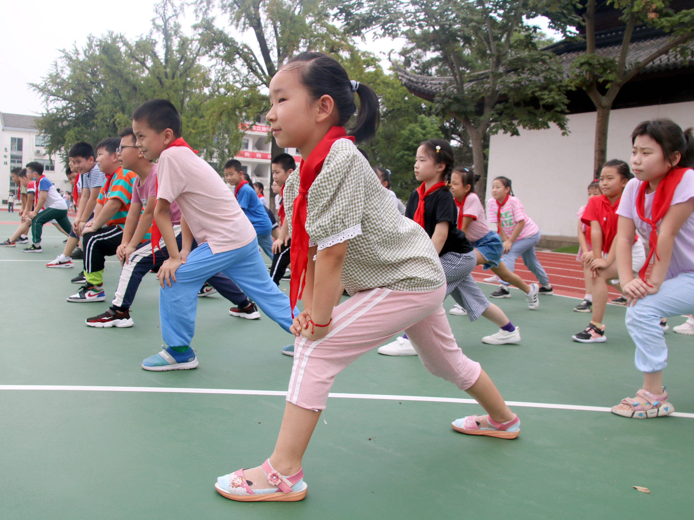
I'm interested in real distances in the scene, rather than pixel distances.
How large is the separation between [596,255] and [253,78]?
1964 cm

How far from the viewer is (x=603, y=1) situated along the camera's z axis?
16539 millimetres

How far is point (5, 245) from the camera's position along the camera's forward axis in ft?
35.2

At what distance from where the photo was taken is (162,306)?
3427 mm

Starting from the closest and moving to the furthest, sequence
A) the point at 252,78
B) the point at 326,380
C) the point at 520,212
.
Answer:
the point at 326,380 → the point at 520,212 → the point at 252,78

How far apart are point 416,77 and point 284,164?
13.8m

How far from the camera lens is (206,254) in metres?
3.46

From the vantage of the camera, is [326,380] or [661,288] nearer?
[326,380]

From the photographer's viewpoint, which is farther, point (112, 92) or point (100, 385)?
point (112, 92)

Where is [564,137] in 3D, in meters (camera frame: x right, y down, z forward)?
(6.17, -3.49, 16.48)

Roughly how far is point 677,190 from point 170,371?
292cm

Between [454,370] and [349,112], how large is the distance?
43.2 inches

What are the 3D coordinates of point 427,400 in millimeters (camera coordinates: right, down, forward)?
(426, 750, 3090)

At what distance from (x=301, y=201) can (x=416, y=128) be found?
2850 cm

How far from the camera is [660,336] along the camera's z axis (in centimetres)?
292

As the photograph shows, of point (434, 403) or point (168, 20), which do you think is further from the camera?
point (168, 20)

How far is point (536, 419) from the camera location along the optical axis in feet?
9.43

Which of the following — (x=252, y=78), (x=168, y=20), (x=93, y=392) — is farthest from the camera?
(x=168, y=20)

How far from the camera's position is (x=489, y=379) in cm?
257

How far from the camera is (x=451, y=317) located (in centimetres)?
566

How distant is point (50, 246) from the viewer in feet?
36.6

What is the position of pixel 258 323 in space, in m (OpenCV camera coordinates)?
(-0.77, 0.56, 5.07)

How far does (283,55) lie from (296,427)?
22.2 meters
